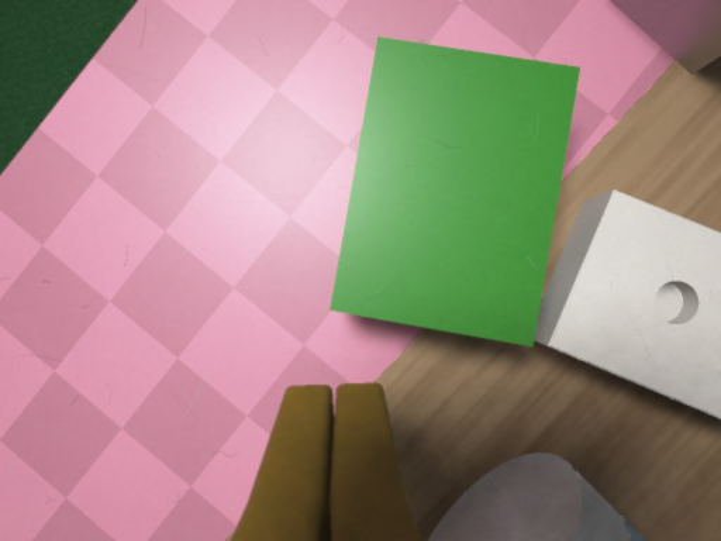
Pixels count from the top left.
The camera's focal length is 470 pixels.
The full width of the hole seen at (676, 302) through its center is 0.4 inches.
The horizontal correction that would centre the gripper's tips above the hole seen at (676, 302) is 3.5 inches.
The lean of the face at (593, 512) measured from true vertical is 29 degrees.
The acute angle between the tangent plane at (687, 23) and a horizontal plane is 90 degrees.
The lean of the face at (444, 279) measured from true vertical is 90 degrees.
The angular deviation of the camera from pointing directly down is 3 degrees.
